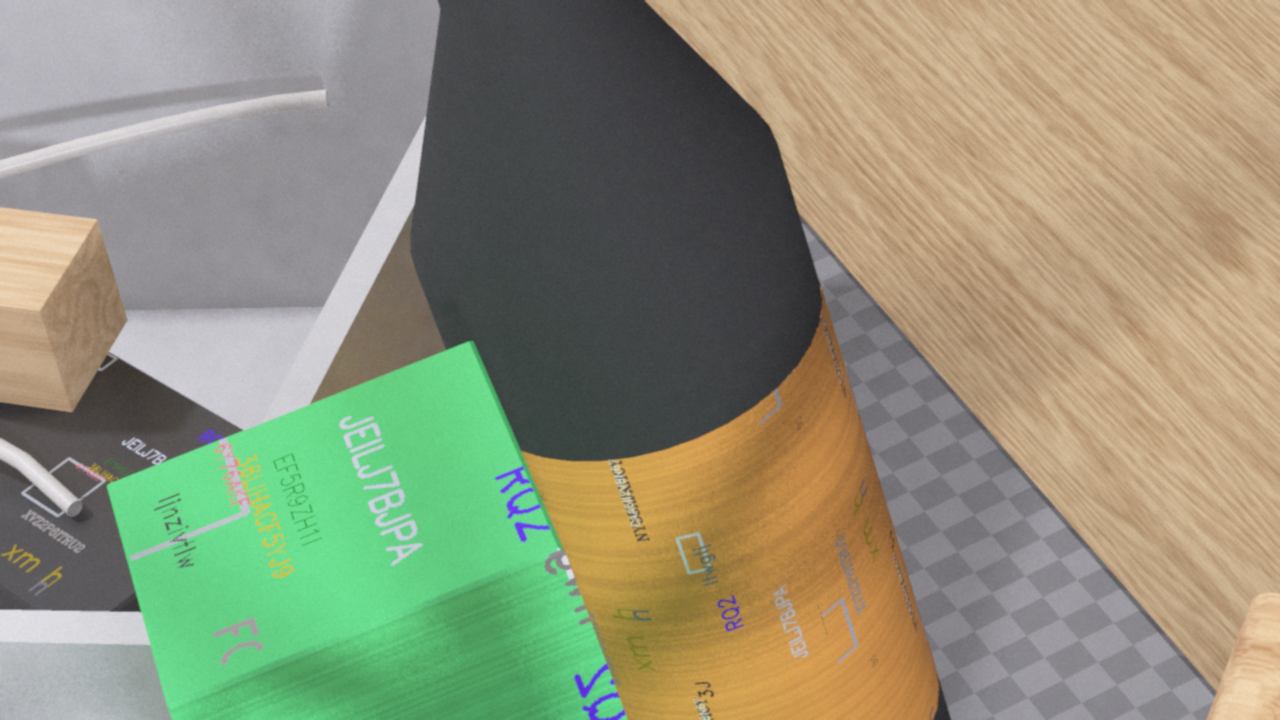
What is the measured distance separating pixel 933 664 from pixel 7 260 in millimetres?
255

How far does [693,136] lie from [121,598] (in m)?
0.22

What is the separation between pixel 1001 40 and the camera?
7.089ft

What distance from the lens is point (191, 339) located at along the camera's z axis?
107.2 centimetres

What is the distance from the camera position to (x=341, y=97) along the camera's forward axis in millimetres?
1011

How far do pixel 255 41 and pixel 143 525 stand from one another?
0.35 metres

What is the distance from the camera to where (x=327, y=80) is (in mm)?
1009

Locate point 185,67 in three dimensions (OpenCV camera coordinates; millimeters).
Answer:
(-123, -79, 1021)

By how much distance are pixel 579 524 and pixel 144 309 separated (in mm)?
360

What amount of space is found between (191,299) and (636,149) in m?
0.39

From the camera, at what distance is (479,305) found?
72.7 centimetres

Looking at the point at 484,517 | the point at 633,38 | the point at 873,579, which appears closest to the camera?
the point at 484,517

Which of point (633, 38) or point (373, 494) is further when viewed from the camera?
point (633, 38)

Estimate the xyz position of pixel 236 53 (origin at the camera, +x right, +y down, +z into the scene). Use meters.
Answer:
(-0.108, -0.082, 1.012)

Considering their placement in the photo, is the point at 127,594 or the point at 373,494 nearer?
the point at 373,494

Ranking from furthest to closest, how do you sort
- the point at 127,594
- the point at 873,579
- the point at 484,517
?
1. the point at 127,594
2. the point at 873,579
3. the point at 484,517

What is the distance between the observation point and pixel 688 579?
760 mm

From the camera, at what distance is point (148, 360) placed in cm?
106.9

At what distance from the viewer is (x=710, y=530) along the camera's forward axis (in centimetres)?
75.3

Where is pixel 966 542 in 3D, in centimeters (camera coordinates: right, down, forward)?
(8.0, 4.5, 92.3)

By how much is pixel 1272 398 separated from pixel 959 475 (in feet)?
3.10

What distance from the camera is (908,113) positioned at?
6.986ft

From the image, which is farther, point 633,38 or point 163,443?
point 163,443
